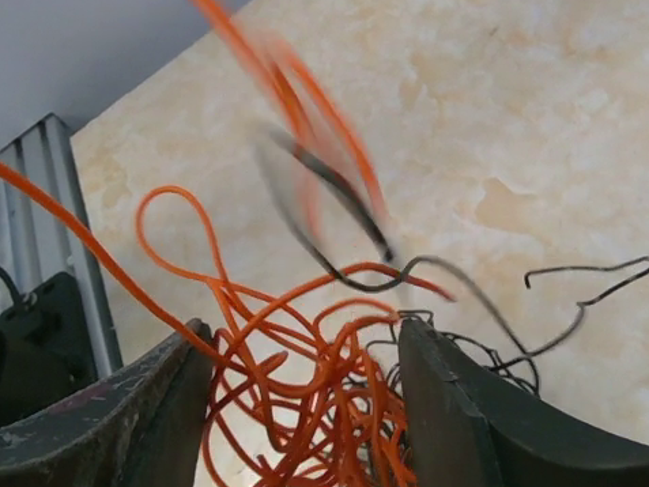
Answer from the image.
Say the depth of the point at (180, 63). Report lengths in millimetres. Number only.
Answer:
521
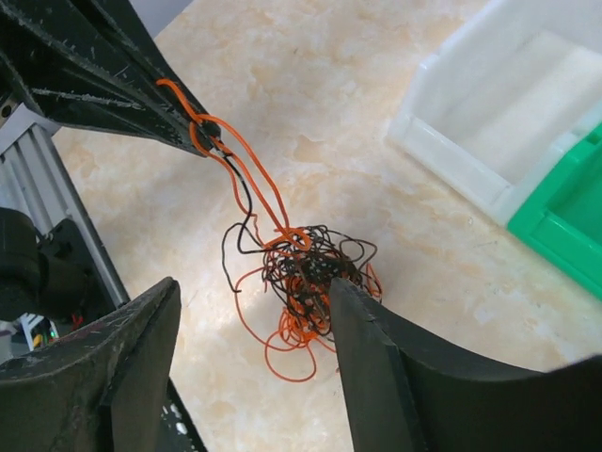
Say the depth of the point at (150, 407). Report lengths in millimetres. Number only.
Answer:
102
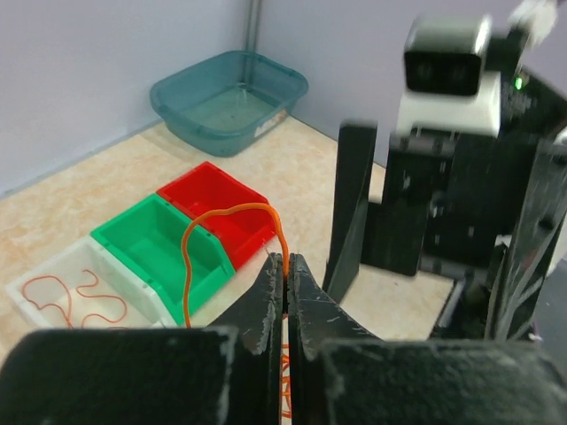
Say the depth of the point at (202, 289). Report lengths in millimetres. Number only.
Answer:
557
